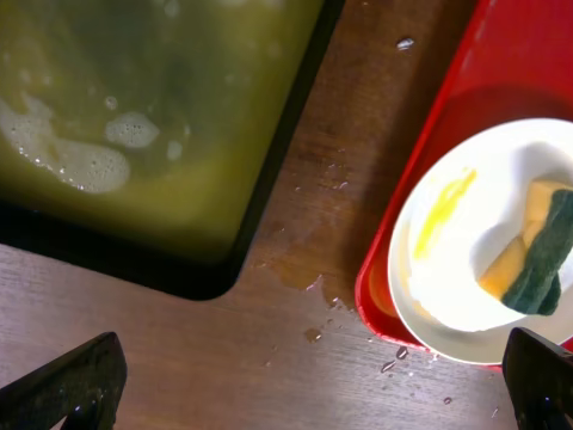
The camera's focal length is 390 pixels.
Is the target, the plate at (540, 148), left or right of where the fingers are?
Right.

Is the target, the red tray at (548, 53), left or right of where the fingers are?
Right.

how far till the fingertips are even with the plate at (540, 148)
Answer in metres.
0.194 metres.

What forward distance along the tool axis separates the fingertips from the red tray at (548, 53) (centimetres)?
20.4 centimetres.

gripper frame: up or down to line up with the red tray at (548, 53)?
Up.

